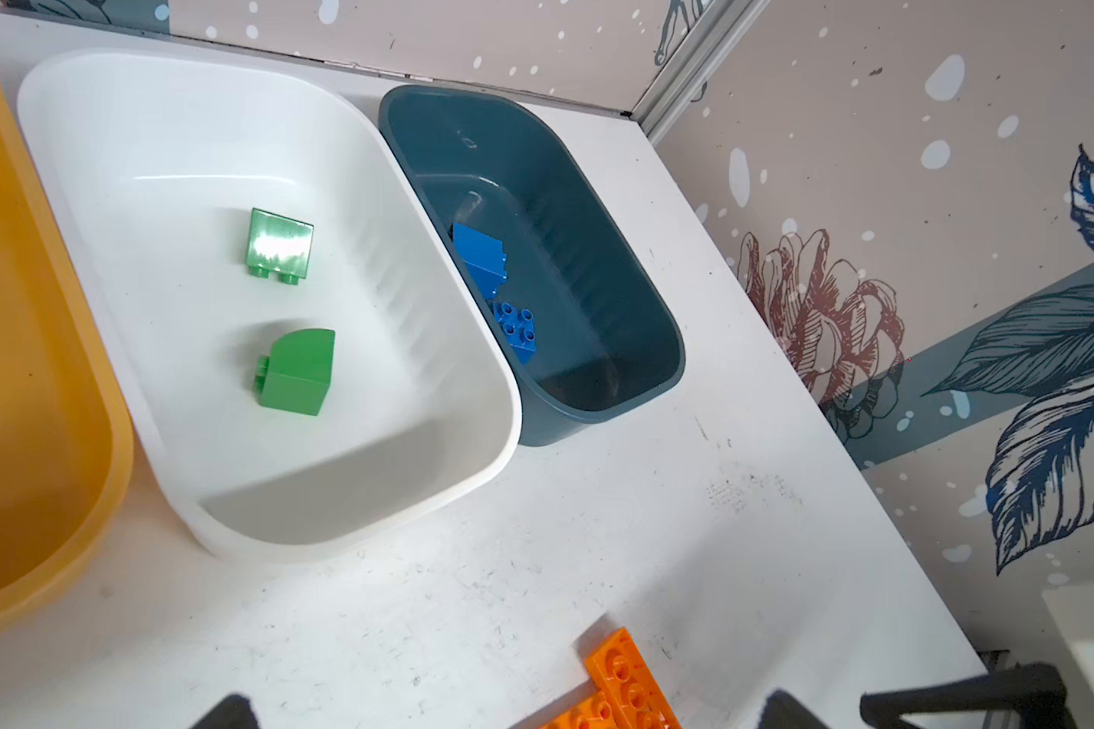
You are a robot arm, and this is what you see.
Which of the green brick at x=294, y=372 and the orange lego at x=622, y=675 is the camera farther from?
The orange lego is deeper.

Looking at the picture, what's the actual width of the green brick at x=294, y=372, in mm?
I'd say 33 millimetres.

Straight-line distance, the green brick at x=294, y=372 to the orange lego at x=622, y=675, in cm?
Around 23.6 centimetres, point to point.

